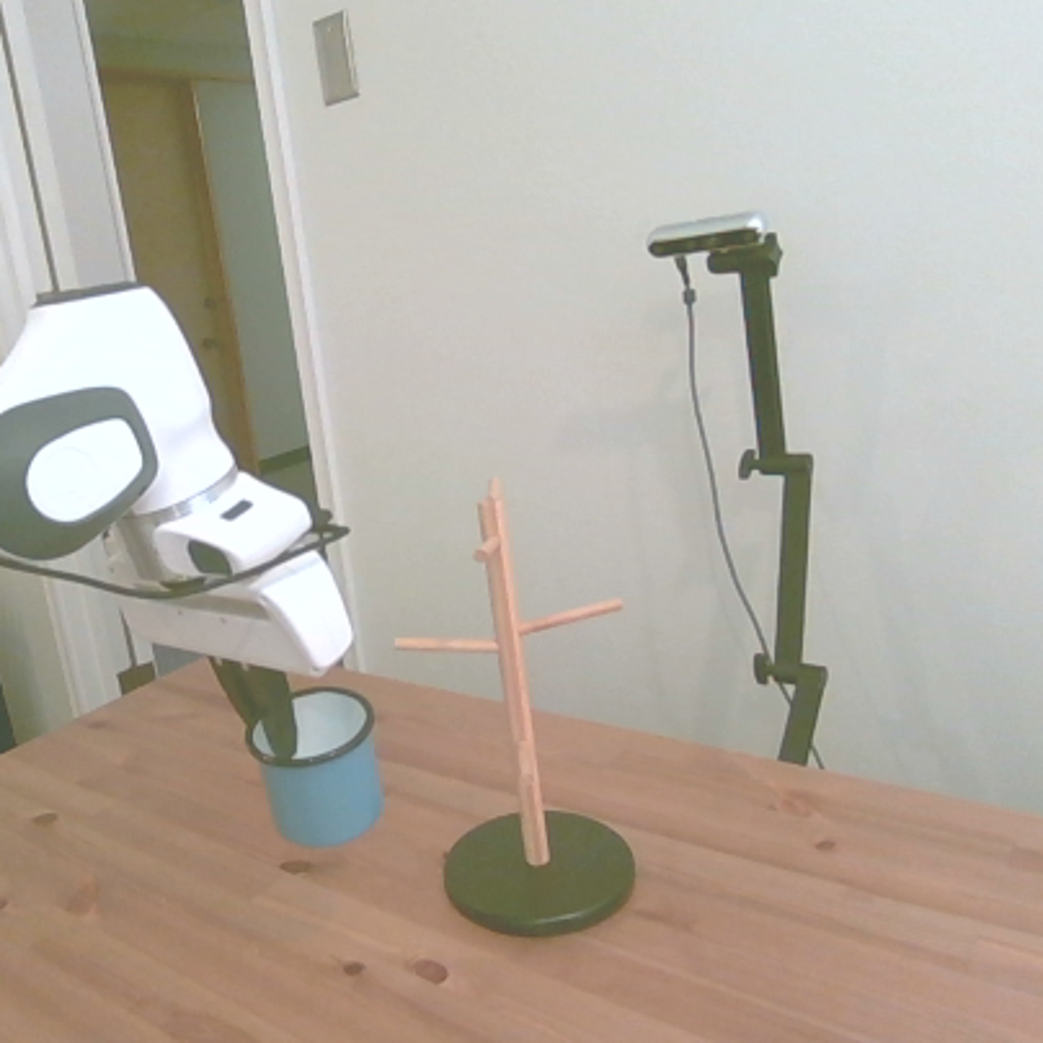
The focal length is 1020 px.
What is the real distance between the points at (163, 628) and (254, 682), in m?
0.08
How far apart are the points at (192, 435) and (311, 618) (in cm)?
13.1
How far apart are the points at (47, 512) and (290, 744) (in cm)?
27.7
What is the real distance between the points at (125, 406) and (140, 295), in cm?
7.2
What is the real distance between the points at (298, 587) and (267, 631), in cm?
4.4
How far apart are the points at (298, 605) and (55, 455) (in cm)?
16.5
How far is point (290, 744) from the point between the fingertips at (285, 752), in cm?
1.4
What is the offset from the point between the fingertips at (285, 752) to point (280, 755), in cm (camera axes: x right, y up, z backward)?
-0.2, 0.2, 1.7
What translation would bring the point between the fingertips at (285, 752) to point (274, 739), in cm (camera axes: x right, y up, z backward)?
-0.5, 1.4, 2.4
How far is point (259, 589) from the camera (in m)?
0.61
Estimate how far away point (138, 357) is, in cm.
58.5
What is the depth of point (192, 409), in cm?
61.2
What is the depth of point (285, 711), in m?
0.72
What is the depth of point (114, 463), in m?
0.56
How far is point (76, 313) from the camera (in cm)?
57.1
